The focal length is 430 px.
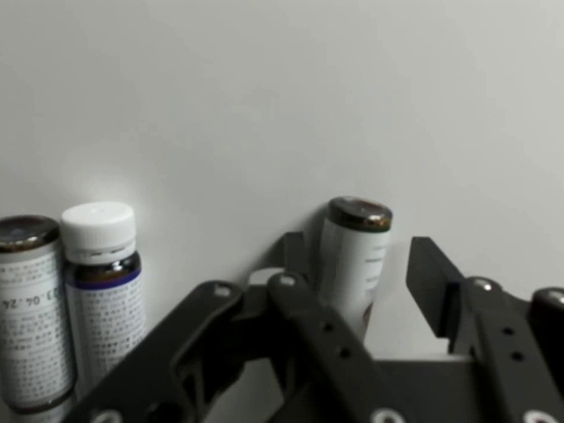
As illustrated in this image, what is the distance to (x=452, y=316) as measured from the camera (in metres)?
0.131

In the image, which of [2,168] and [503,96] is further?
[503,96]

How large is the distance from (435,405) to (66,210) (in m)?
0.119

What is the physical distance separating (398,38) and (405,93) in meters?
0.019

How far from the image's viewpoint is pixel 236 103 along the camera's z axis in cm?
14.5

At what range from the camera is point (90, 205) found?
0.142m

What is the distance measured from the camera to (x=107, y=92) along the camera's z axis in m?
0.136

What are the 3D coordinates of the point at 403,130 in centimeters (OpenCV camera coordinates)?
(4.6, -3.0, 16.2)

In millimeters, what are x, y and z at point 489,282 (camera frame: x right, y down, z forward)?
(61, 21, 127)

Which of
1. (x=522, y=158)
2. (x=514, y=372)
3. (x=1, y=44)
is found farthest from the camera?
(x=522, y=158)

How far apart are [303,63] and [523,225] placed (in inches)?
4.75

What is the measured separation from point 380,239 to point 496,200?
0.202ft

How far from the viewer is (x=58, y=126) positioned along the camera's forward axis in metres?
0.136

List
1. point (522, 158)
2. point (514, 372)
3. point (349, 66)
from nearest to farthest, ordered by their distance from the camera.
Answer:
point (514, 372) < point (349, 66) < point (522, 158)

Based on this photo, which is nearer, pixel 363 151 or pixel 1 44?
pixel 1 44

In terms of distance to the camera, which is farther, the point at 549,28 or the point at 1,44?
the point at 549,28

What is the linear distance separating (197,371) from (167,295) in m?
0.071

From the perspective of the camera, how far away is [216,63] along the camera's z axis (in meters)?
0.140

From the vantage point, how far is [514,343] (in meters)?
0.093

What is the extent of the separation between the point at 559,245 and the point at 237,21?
0.557 feet

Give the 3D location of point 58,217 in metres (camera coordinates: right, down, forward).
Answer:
(-0.075, 0.002, 0.145)

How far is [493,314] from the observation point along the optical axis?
0.341 ft

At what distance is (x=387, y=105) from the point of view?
15.7 cm
